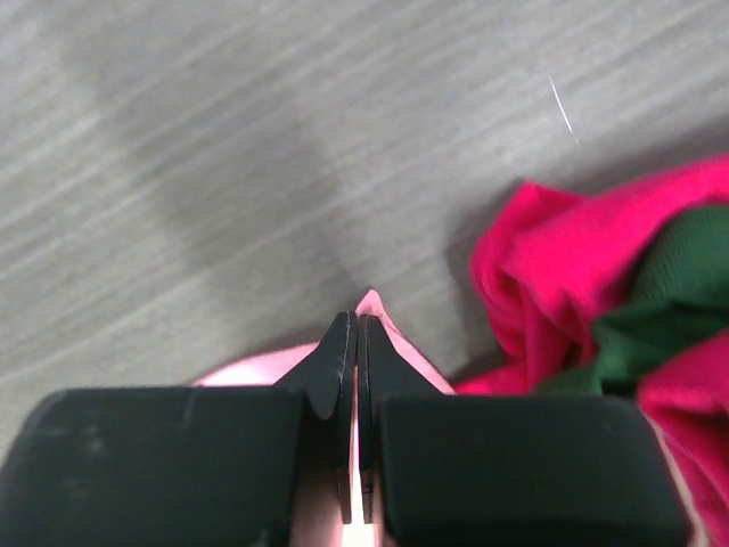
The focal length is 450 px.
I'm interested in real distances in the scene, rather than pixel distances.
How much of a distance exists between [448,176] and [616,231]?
0.172 ft

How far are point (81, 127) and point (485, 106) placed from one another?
12.8 cm

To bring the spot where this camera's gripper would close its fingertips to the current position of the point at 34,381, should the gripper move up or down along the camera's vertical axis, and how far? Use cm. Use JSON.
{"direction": "down", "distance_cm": 2.2}

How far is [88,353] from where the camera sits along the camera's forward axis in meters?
0.159

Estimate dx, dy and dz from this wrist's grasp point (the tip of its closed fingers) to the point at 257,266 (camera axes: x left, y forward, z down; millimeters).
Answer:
(34, 1, -20)

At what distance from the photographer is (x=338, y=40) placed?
5.27 inches

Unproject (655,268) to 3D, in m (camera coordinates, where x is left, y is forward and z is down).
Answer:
(-0.070, 0.107, -0.001)

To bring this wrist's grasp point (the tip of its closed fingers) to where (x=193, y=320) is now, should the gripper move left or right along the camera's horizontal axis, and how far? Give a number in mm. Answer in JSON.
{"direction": "left", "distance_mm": 58}

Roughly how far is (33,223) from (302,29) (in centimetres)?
10.9

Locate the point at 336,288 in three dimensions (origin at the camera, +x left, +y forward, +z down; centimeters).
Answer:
(1.0, 15.2, 0.5)

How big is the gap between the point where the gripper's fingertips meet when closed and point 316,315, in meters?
0.016

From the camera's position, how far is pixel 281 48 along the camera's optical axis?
0.134 metres

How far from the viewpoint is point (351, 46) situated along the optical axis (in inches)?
5.28

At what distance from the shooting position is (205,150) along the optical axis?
0.465 ft

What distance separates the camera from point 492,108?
0.453 feet

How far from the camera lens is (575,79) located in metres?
0.136

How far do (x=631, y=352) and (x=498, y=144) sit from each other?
0.074 m

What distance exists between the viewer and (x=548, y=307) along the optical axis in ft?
0.366

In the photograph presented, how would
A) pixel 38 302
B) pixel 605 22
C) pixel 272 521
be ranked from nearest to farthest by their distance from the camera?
pixel 272 521, pixel 605 22, pixel 38 302

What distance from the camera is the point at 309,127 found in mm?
140

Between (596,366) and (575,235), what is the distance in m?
0.034

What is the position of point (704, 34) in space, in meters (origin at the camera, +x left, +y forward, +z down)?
(-0.101, 0.133, -0.071)

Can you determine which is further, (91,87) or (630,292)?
(91,87)

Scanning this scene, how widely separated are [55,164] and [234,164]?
2.31 inches

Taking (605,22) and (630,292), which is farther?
(605,22)

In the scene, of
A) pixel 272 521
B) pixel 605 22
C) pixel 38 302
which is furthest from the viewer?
pixel 38 302

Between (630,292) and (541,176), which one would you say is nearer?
(630,292)
